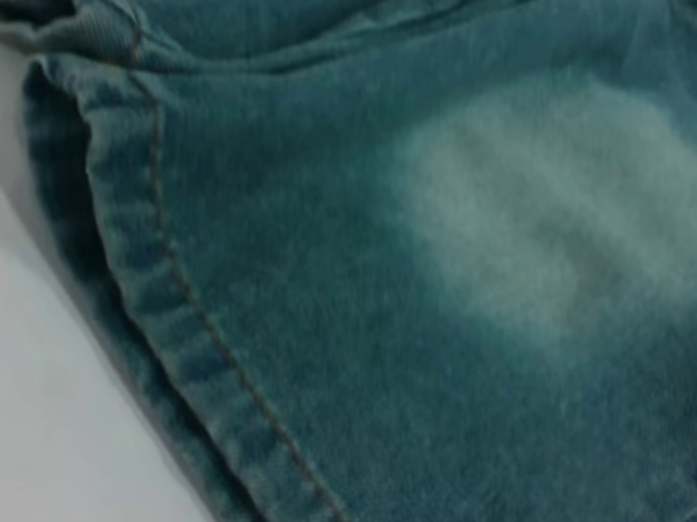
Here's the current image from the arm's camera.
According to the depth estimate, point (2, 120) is 22.1 cm from the camera.
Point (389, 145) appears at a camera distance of 27.9 cm.
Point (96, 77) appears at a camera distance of 20.2 cm.
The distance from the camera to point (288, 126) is 24.4 cm.
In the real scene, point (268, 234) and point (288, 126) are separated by 2.9 cm, point to point.
